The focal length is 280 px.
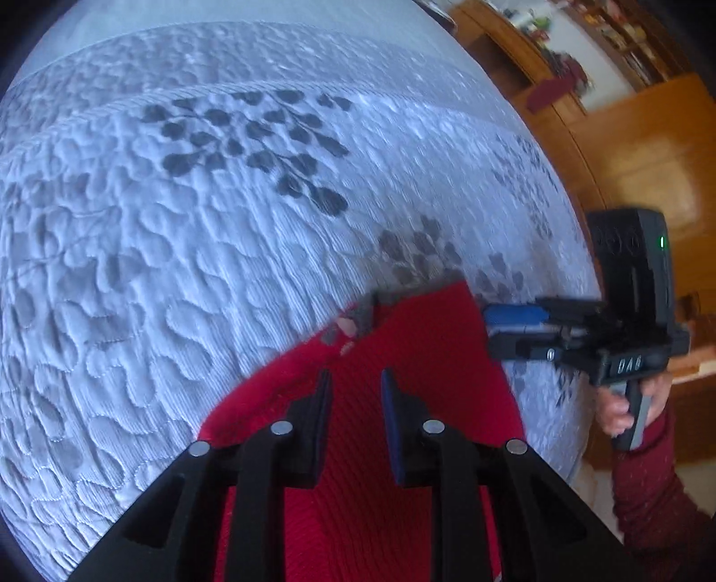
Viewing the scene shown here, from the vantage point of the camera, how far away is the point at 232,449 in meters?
0.070

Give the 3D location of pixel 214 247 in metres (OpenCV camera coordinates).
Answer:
(-0.080, -0.032, 0.136)

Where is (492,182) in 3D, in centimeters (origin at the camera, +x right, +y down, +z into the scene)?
(17.8, -16.0, 30.4)

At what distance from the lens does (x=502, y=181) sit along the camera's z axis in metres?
0.321

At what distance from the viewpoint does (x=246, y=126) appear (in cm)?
16.0

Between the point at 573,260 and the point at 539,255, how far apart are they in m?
0.196

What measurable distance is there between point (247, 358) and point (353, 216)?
0.388 ft

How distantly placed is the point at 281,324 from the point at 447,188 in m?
0.212

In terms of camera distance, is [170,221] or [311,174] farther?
[311,174]

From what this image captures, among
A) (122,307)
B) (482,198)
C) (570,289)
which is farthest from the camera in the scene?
(570,289)

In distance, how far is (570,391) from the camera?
1.005ft

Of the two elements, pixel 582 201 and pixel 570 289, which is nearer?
pixel 570 289

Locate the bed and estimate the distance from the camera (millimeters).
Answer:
(223,224), 141 millimeters

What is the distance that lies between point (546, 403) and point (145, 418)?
0.374m

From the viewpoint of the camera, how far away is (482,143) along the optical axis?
32.9cm

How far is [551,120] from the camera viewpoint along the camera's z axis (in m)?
0.989

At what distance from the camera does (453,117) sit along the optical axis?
31.2 cm

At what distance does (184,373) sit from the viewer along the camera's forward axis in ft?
0.374
